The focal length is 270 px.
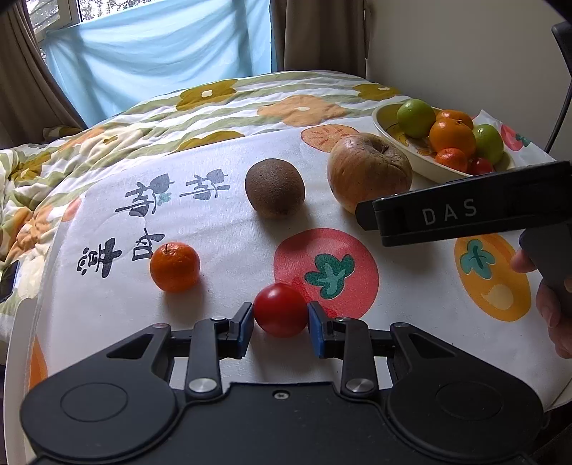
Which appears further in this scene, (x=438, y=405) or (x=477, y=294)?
(x=477, y=294)

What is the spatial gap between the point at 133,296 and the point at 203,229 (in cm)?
8.2

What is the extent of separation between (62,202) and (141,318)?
753mm

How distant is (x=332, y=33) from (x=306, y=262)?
4.977 ft

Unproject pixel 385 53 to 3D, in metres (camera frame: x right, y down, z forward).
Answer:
(0.532, -0.999, 1.022)

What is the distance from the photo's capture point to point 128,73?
104.9 cm

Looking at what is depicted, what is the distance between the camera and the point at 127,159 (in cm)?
70.1

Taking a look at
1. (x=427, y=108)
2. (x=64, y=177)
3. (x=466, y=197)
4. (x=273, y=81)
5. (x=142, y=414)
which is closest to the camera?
(x=142, y=414)

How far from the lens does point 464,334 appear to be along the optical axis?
14.4 centimetres

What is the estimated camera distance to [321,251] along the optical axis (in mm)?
198

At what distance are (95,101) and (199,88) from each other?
28.09 inches

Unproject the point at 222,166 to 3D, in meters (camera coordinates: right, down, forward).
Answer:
(-0.066, -0.091, 0.283)

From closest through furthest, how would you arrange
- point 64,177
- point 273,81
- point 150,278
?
point 150,278 → point 64,177 → point 273,81

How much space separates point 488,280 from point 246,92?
1039 millimetres

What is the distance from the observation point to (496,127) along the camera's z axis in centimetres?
33.1

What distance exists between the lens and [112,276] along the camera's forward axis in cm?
19.3

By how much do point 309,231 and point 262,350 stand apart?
10.1 centimetres

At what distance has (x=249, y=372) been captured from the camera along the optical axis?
14.4 cm

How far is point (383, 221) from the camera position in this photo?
9.3 cm

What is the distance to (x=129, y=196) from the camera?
26.3 centimetres

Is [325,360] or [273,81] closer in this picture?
[325,360]

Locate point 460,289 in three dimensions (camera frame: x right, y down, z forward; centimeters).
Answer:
(13.6, 3.1, 16.7)

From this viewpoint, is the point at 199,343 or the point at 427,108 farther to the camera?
the point at 427,108
